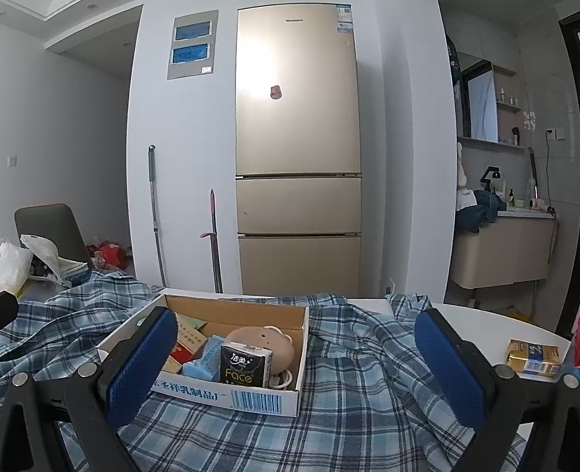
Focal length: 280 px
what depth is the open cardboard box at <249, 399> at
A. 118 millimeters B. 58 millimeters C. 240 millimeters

C

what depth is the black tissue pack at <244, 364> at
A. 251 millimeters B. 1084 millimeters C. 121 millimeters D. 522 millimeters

A

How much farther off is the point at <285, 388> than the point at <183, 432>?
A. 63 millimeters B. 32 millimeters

A

